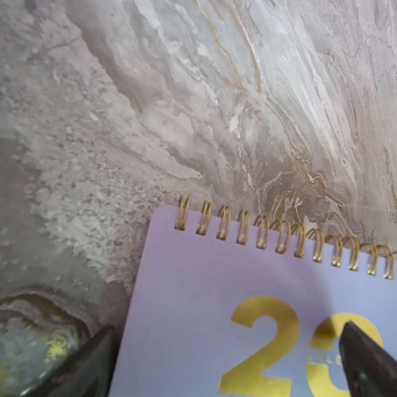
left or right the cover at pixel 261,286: Right
